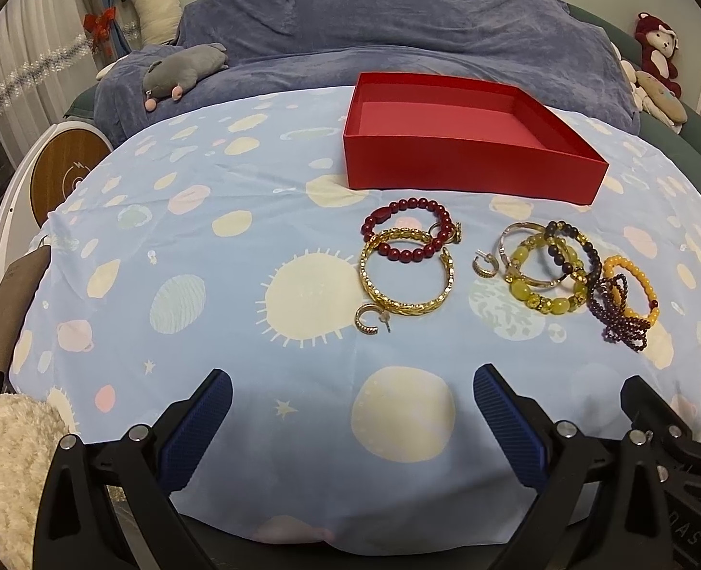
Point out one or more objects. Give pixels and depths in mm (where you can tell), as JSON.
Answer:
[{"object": "purple bead string", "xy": [622, 324]}, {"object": "empty red box", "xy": [469, 168], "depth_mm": 207}, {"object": "cloth", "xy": [205, 258], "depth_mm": 201}, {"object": "gold bangle", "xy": [404, 307]}, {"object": "dark bead bracelet", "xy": [585, 247]}, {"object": "blue-covered sofa", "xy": [398, 25]}]

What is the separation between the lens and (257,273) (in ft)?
0.617

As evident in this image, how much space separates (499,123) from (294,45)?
3.834ft

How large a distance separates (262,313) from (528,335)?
15.5cm

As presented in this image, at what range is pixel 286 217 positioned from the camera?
22.0 centimetres

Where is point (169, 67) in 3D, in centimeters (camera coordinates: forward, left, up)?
(73.4, 68.6, 81.9)

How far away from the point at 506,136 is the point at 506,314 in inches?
10.60

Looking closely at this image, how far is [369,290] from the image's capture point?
6.66 inches

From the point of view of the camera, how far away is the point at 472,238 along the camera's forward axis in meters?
0.194

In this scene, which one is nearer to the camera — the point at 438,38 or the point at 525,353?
the point at 525,353

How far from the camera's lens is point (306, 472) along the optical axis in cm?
11.3

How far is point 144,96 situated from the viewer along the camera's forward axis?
0.770 metres

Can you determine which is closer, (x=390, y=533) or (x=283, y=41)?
(x=390, y=533)

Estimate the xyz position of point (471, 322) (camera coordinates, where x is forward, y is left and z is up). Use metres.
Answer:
(0.155, -0.067, -0.021)

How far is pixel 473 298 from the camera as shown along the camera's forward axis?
16.4cm

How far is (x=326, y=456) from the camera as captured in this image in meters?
0.118

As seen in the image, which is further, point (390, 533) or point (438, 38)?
point (438, 38)

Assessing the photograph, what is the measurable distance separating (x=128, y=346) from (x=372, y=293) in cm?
16.9
